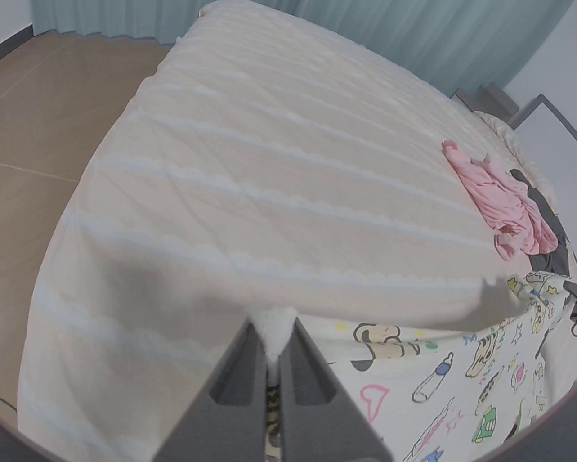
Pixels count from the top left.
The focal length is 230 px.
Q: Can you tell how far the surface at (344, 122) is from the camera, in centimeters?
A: Close to 37 cm.
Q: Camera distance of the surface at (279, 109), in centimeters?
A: It's 32 cm away.
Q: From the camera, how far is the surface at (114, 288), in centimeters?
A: 15 cm from the camera.
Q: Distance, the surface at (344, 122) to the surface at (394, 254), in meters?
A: Close to 0.24 m.
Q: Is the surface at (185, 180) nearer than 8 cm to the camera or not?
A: no
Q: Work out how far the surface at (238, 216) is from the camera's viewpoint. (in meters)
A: I'd say 0.21 m.
